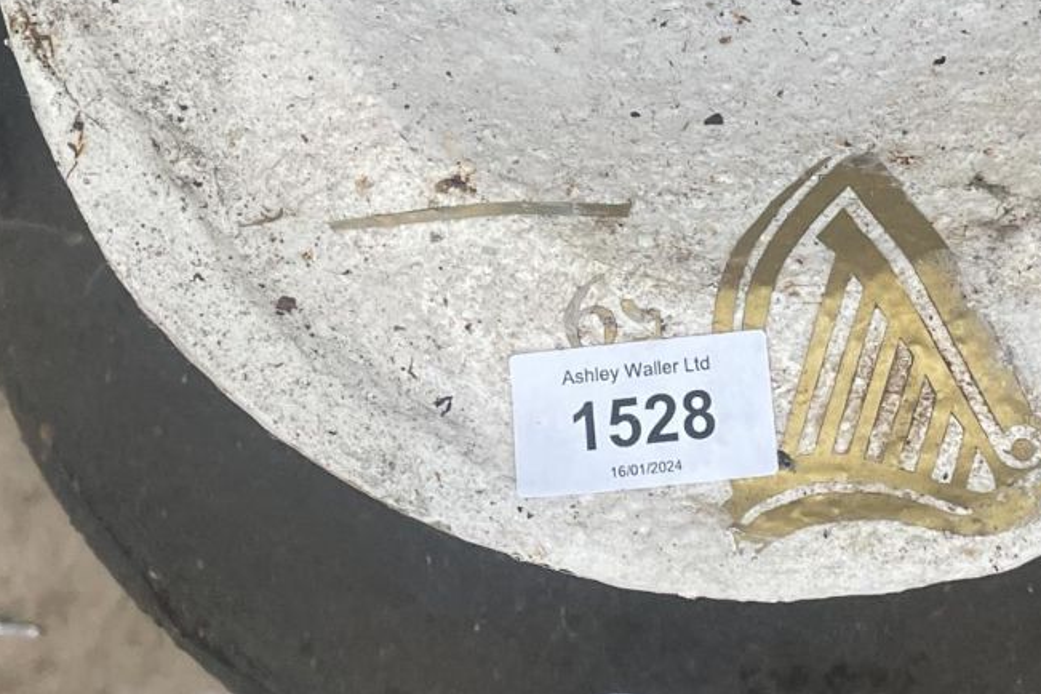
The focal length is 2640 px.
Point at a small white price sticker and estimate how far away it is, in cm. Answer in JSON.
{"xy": [645, 414], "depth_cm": 60.8}
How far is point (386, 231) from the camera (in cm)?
61.3
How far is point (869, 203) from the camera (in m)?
0.619
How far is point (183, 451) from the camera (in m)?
0.700
